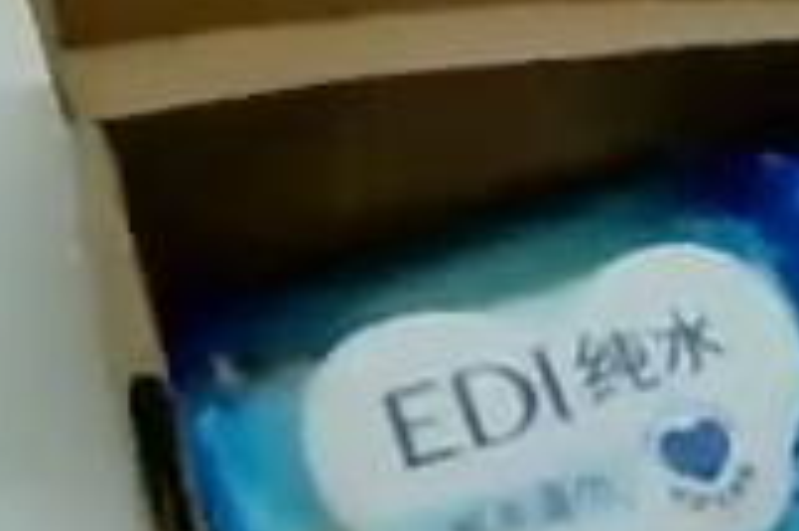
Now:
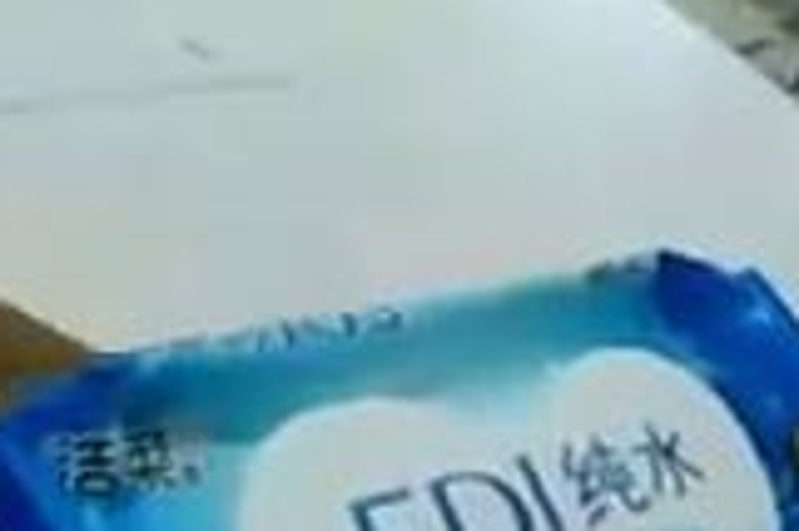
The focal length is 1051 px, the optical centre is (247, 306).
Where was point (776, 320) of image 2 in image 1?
moved
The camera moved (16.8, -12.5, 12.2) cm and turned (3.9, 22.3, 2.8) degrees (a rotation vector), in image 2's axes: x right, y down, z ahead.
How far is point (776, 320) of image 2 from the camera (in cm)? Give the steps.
Match in image 1: it moved, so can't triangulate
Estimated depth ≈ 20.2 cm
